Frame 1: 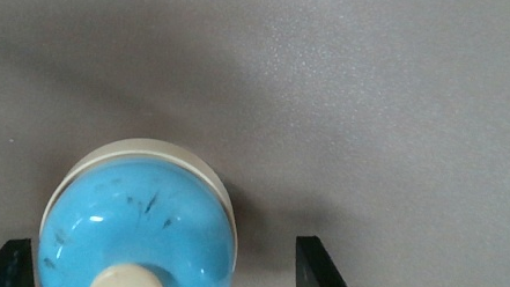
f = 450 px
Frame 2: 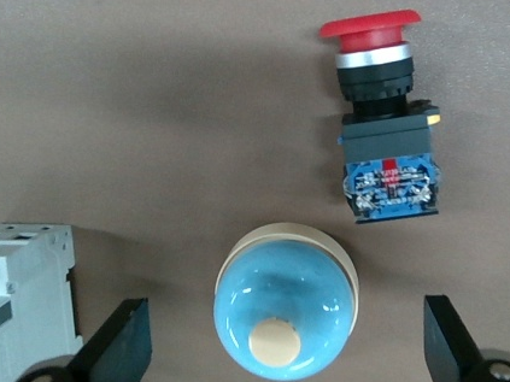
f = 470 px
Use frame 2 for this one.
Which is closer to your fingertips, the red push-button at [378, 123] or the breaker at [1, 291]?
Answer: Should be the red push-button.
